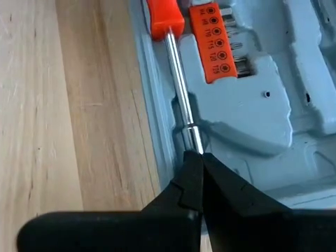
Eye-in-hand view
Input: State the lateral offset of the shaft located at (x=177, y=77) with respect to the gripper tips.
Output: 1.2 cm to the left
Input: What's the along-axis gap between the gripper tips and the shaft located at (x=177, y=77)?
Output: Approximately 1.4 cm
